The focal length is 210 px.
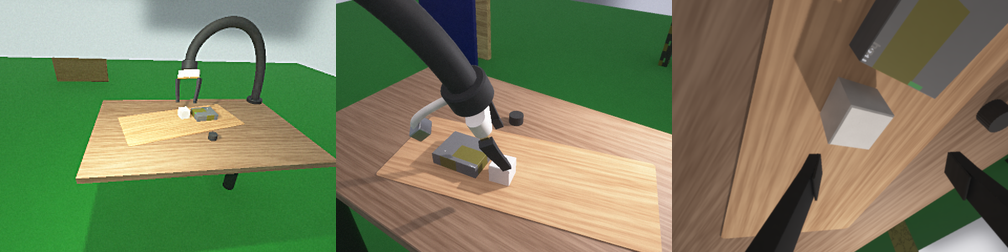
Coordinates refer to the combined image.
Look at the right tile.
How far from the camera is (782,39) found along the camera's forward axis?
15.5cm

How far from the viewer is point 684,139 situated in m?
0.20

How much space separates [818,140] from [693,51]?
139mm

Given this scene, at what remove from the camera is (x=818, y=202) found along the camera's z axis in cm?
33.9

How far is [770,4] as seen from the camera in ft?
0.46

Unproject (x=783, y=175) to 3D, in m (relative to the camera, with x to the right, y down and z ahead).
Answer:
(-0.072, 0.063, 0.269)

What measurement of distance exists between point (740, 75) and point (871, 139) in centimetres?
12.2

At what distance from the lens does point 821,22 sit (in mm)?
154

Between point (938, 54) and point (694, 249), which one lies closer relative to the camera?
point (938, 54)

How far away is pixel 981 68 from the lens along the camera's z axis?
0.735 feet

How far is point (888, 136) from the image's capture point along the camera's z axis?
265 millimetres

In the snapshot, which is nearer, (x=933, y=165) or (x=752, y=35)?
(x=752, y=35)

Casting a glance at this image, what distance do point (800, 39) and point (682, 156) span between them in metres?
0.17

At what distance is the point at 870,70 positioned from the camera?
192 mm

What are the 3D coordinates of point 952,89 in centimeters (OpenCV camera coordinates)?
(12.6, -4.1, 23.5)

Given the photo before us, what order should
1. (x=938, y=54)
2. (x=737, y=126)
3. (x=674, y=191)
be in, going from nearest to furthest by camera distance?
(x=938, y=54)
(x=737, y=126)
(x=674, y=191)

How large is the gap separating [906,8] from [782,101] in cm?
12.3

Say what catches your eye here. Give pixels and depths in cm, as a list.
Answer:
- cube (854, 114): 16.5 cm
- cap (996, 115): 25.9 cm
- box (930, 33): 14.8 cm
